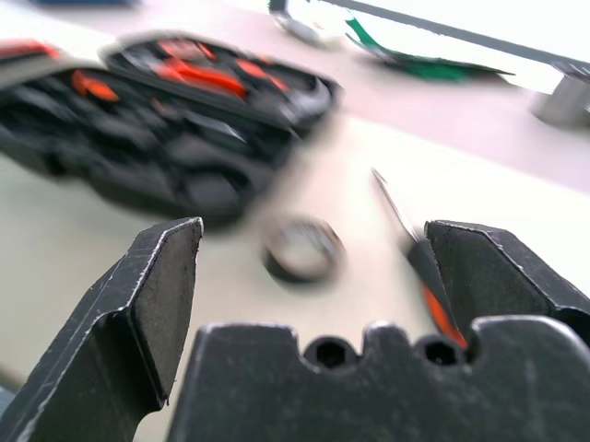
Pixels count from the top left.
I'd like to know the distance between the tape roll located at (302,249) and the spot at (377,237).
About 0.06 m.
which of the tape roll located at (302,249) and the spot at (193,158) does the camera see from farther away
The spot at (193,158).
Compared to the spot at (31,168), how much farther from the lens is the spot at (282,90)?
About 0.13 m.
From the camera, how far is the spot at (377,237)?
About 0.26 m.
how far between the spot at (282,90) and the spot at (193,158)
About 0.16 m.
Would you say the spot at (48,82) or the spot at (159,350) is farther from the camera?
The spot at (48,82).
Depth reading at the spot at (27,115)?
About 0.29 m.
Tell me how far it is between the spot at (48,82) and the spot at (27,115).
About 0.05 m.
